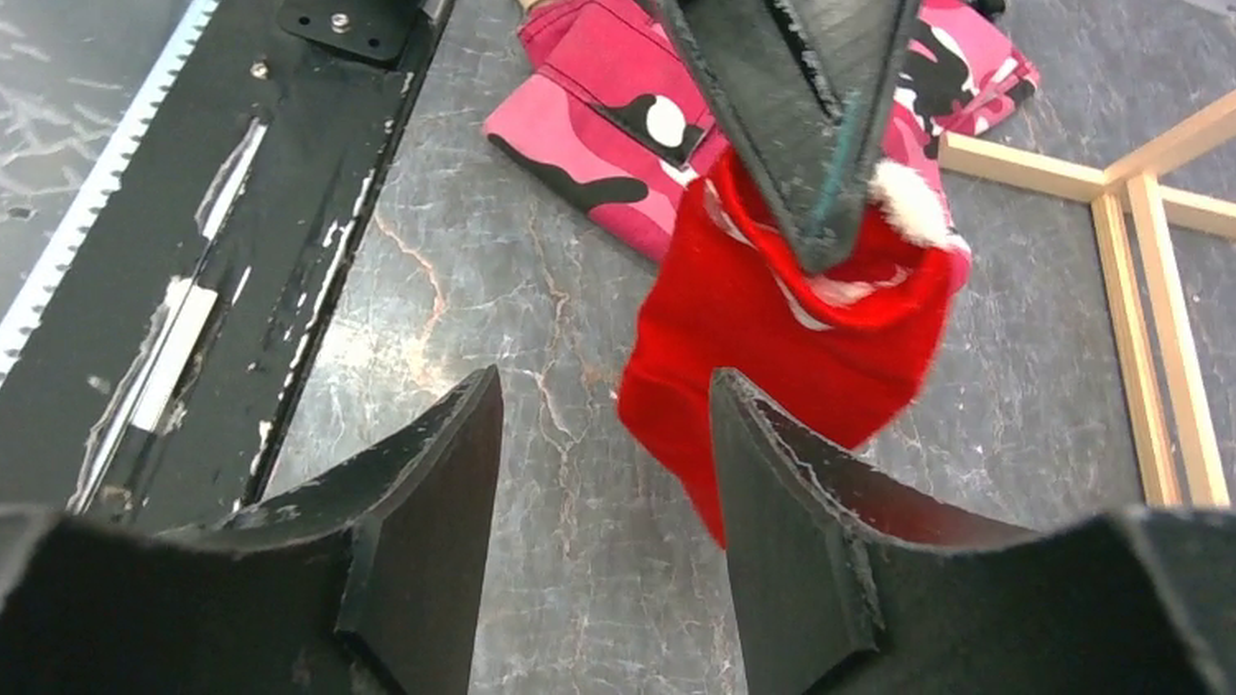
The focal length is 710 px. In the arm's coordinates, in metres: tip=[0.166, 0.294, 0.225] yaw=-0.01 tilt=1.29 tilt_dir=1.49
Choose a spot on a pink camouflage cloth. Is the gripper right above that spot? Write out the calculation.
Pink camouflage cloth: pixel (604, 125)
Spot straight below the gripper: (500, 501)
Offset right in the image ≈ 0.042 m
Offset up in the image ≈ 0.203 m
Image right, in the arm's axes = (cos(yaw), sin(yaw)) = (cos(-0.01), sin(-0.01)) = (1.000, -0.010)
Image up, in the arm's axes = (-sin(yaw), cos(yaw)) = (0.010, 1.000)
Move = offset right × image right + offset up × image up = 0.042 × (1.000, -0.010) + 0.203 × (0.010, 1.000) = (0.044, 0.203) m
Target = tip + move = (0.166, 0.294) + (0.044, 0.203) = (0.210, 0.497) m
Distance to move = √(0.044² + 0.203²) = 0.208 m
Lined up (within 0.02 m)? 0.208 ≥ 0.02, so no
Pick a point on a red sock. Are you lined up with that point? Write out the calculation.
Red sock: pixel (828, 336)
Spot straight below the gripper: (500, 501)
Offset right in the image ≈ 0.059 m
Offset up in the image ≈ 0.019 m
Image right, in the arm's axes = (cos(yaw), sin(yaw)) = (cos(-0.01), sin(-0.01)) = (1.000, -0.010)
Image up, in the arm's axes = (-sin(yaw), cos(yaw)) = (0.010, 1.000)
Move = offset right × image right + offset up × image up = 0.059 × (1.000, -0.010) + 0.019 × (0.010, 1.000) = (0.059, 0.018) m
Target = tip + move = (0.166, 0.294) + (0.059, 0.018) = (0.225, 0.312) m
Distance to move = √(0.059² + 0.018²) = 0.062 m
Lined up (within 0.02 m)? 0.062 ≥ 0.02, so no
